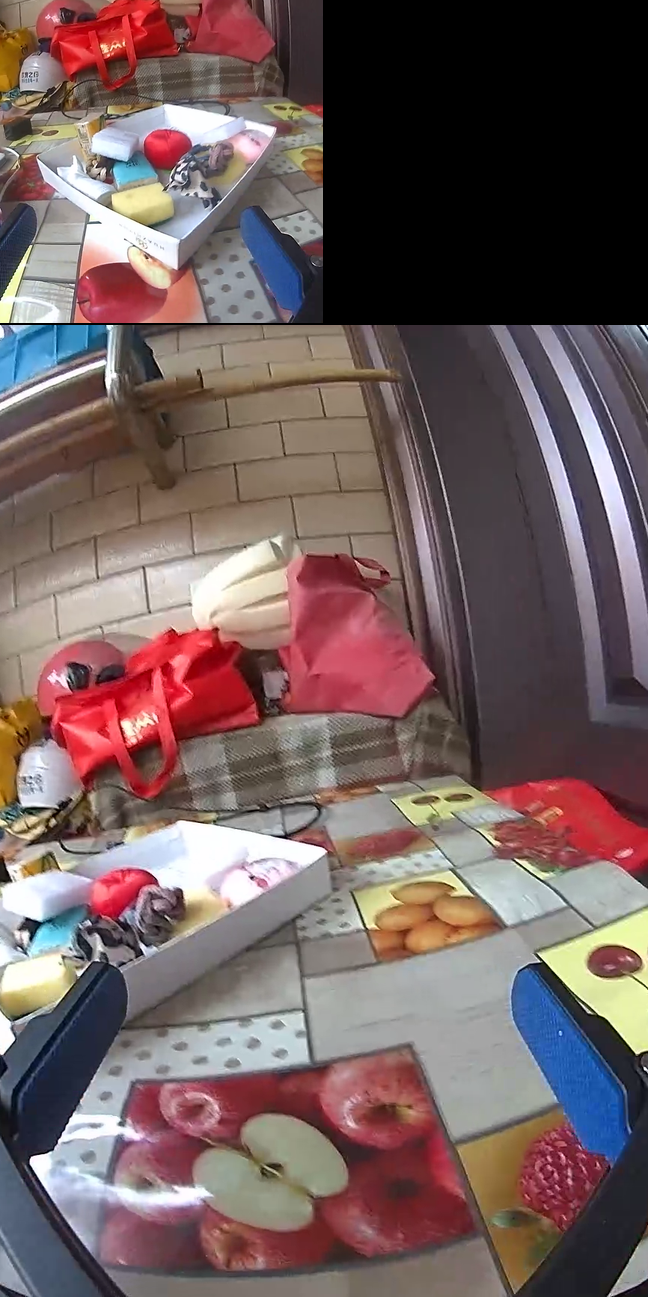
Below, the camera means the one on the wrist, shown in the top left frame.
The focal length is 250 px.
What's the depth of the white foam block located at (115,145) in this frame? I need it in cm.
approx. 29.2cm
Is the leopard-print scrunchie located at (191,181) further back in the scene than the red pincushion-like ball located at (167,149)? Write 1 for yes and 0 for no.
0
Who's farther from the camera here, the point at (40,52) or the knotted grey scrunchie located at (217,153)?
the point at (40,52)
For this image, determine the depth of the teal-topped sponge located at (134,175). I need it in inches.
approx. 11.5in
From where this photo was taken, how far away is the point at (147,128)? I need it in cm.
approx. 48.5cm
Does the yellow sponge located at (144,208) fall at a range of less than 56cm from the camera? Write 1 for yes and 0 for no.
1
